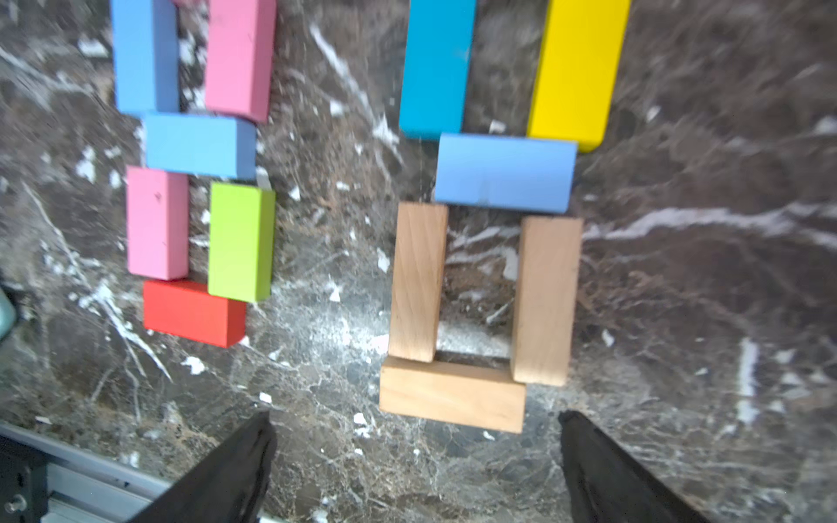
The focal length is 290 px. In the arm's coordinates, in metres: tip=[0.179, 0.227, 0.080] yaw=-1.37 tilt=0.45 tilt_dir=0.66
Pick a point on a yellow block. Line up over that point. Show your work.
Yellow block: pixel (585, 24)
Where the gripper would land: (444, 349)
Error right in the image ≈ 0.060 m
Error up in the image ≈ 0.141 m
Image right, in the arm's axes = (cos(yaw), sin(yaw)) = (cos(-1.37), sin(-1.37)) = (0.199, -0.980)
Image up, in the arm's axes = (-sin(yaw), cos(yaw)) = (0.980, 0.199)
Move = error right × image right + error up × image up = 0.060 × (0.199, -0.980) + 0.141 × (0.980, 0.199) = (0.150, -0.031) m
New position = tip + move = (0.179, 0.227) + (0.150, -0.031) = (0.329, 0.196) m
Distance to move = √(0.150² + (-0.031)²) = 0.153 m
Lined up to begin with (within 0.02 m)? 0.153 ≥ 0.02, so no
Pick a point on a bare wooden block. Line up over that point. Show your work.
Bare wooden block: pixel (440, 391)
Where the gripper would land: (444, 349)
Error right in the image ≈ 0.000 m
Error up in the image ≈ -0.015 m
Image right, in the arm's axes = (cos(yaw), sin(yaw)) = (cos(-1.37), sin(-1.37)) = (0.199, -0.980)
Image up, in the arm's axes = (-sin(yaw), cos(yaw)) = (0.980, 0.199)
Move = error right × image right + error up × image up = 0.000 × (0.199, -0.980) + (-0.015) × (0.980, 0.199) = (-0.015, -0.003) m
New position = tip + move = (0.179, 0.227) + (-0.015, -0.003) = (0.164, 0.224) m
Distance to move = √((-0.015)² + (-0.003)²) = 0.015 m
Lined up to begin with (within 0.02 m)? 0.015 < 0.02, so yes
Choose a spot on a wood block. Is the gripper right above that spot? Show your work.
Wood block: pixel (550, 236)
Where the gripper would land: (444, 349)
Error right in the image ≈ 0.050 m
Error up in the image ≈ 0.059 m
Image right, in the arm's axes = (cos(yaw), sin(yaw)) = (cos(-1.37), sin(-1.37)) = (0.199, -0.980)
Image up, in the arm's axes = (-sin(yaw), cos(yaw)) = (0.980, 0.199)
Move = error right × image right + error up × image up = 0.050 × (0.199, -0.980) + 0.059 × (0.980, 0.199) = (0.068, -0.037) m
New position = tip + move = (0.179, 0.227) + (0.068, -0.037) = (0.247, 0.190) m
Distance to move = √(0.068² + (-0.037)²) = 0.077 m
Lined up (within 0.02 m)? 0.077 ≥ 0.02, so no
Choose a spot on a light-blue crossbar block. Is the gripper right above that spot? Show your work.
Light-blue crossbar block: pixel (492, 171)
Where the gripper would land: (444, 349)
Error right in the image ≈ 0.024 m
Error up in the image ≈ 0.087 m
Image right, in the arm's axes = (cos(yaw), sin(yaw)) = (cos(-1.37), sin(-1.37)) = (0.199, -0.980)
Image up, in the arm's axes = (-sin(yaw), cos(yaw)) = (0.980, 0.199)
Move = error right × image right + error up × image up = 0.024 × (0.199, -0.980) + 0.087 × (0.980, 0.199) = (0.090, -0.006) m
New position = tip + move = (0.179, 0.227) + (0.090, -0.006) = (0.269, 0.221) m
Distance to move = √(0.090² + (-0.006)²) = 0.090 m
Lined up (within 0.02 m)? 0.090 ≥ 0.02, so no
